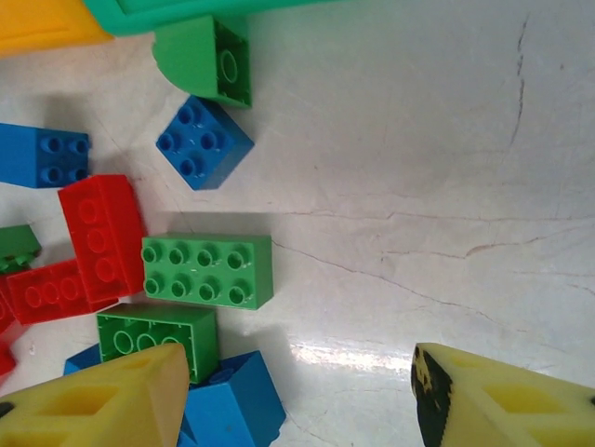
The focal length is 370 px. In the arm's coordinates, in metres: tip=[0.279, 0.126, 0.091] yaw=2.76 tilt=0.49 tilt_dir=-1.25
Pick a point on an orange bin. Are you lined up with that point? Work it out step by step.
Orange bin: pixel (33, 23)
Going straight down, the gripper lands at: (355, 286)
Gap right in the picture ≈ -0.142 m
Gap up in the picture ≈ 0.123 m
Picture right, in the arm's axes = (cos(yaw), sin(yaw)) = (cos(2.76), sin(2.76)) = (-0.928, 0.372)
Picture up, in the arm's axes = (-sin(yaw), cos(yaw)) = (-0.372, -0.928)
Move = gap right × picture right + gap up × picture up = -0.142 × (-0.928, 0.372) + 0.123 × (-0.372, -0.928) = (0.086, -0.167) m
New position = tip + move = (0.279, 0.126) + (0.086, -0.167) = (0.365, -0.041) m
Distance to move = √(0.086² + (-0.167)²) = 0.188 m
Lined up (within 0.02 m)? 0.188 ≥ 0.02, so no
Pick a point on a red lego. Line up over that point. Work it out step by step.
Red lego: pixel (106, 227)
Going straight down, the gripper lands at: (355, 286)
Gap right in the picture ≈ -0.126 m
Gap up in the picture ≈ 0.027 m
Picture right, in the arm's axes = (cos(yaw), sin(yaw)) = (cos(2.76), sin(2.76)) = (-0.928, 0.372)
Picture up, in the arm's axes = (-sin(yaw), cos(yaw)) = (-0.372, -0.928)
Move = gap right × picture right + gap up × picture up = -0.126 × (-0.928, 0.372) + 0.027 × (-0.372, -0.928) = (0.107, -0.072) m
New position = tip + move = (0.279, 0.126) + (0.107, -0.072) = (0.386, 0.054) m
Distance to move = √(0.107² + (-0.072)²) = 0.129 m
Lined up already (within 0.02 m)? 0.129 ≥ 0.02, so no
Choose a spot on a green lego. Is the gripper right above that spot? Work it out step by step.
Green lego: pixel (201, 269)
Going straight down, the gripper lands at: (355, 286)
Gap right in the picture ≈ -0.070 m
Gap up in the picture ≈ 0.008 m
Picture right, in the arm's axes = (cos(yaw), sin(yaw)) = (cos(2.76), sin(2.76)) = (-0.928, 0.372)
Picture up, in the arm's axes = (-sin(yaw), cos(yaw)) = (-0.372, -0.928)
Move = gap right × picture right + gap up × picture up = -0.070 × (-0.928, 0.372) + 0.008 × (-0.372, -0.928) = (0.062, -0.033) m
New position = tip + move = (0.279, 0.126) + (0.062, -0.033) = (0.341, 0.093) m
Distance to move = √(0.062² + (-0.033)²) = 0.070 m
Lined up (within 0.02 m)? 0.070 ≥ 0.02, so no
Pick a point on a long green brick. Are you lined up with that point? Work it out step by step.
Long green brick: pixel (19, 244)
Going straight down, the gripper lands at: (355, 286)
Gap right in the picture ≈ -0.211 m
Gap up in the picture ≈ 0.013 m
Picture right, in the arm's axes = (cos(yaw), sin(yaw)) = (cos(2.76), sin(2.76)) = (-0.928, 0.372)
Picture up, in the arm's axes = (-sin(yaw), cos(yaw)) = (-0.372, -0.928)
Move = gap right × picture right + gap up × picture up = -0.211 × (-0.928, 0.372) + 0.013 × (-0.372, -0.928) = (0.191, -0.091) m
New position = tip + move = (0.279, 0.126) + (0.191, -0.091) = (0.470, 0.035) m
Distance to move = √(0.191² + (-0.091)²) = 0.212 m
Lined up (within 0.02 m)? 0.212 ≥ 0.02, so no
